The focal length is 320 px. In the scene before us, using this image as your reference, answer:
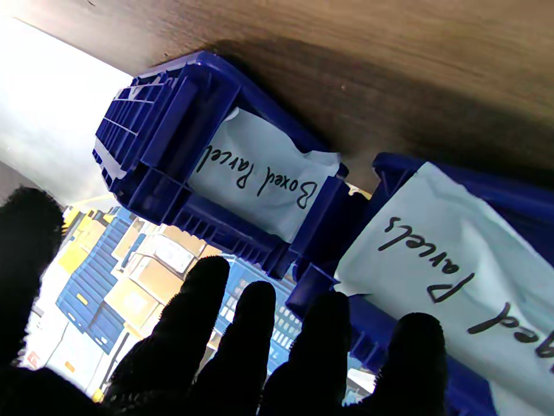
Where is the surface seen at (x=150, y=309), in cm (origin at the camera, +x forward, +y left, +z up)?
(49.5, 21.0, -16.9)

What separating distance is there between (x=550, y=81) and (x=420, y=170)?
0.090 meters

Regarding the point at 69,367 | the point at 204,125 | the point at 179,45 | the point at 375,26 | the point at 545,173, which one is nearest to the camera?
the point at 375,26

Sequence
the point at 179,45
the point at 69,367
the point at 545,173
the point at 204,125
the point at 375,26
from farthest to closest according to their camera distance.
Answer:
1. the point at 69,367
2. the point at 179,45
3. the point at 204,125
4. the point at 545,173
5. the point at 375,26

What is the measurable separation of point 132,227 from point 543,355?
0.556 metres

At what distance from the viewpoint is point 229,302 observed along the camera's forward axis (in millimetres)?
487

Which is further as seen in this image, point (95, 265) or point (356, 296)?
point (95, 265)

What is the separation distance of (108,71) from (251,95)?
0.518 metres

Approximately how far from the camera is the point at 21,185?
2.091ft

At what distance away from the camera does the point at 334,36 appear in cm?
16.3

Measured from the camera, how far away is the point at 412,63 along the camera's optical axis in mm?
156

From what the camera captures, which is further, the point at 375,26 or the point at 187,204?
the point at 187,204

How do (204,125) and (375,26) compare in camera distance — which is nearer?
(375,26)

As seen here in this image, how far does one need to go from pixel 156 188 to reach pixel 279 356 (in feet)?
1.089

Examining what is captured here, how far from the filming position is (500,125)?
0.552 ft

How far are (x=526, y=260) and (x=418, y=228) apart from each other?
5.3 cm

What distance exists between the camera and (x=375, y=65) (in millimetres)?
170

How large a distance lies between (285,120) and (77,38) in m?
0.474

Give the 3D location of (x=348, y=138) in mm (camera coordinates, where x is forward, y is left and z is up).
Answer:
(281, -58, 58)

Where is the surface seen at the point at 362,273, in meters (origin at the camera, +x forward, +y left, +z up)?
(0.221, -0.056, -0.044)

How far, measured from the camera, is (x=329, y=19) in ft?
0.506

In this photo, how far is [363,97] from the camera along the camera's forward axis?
20.5cm

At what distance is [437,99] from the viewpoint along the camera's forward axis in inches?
6.76
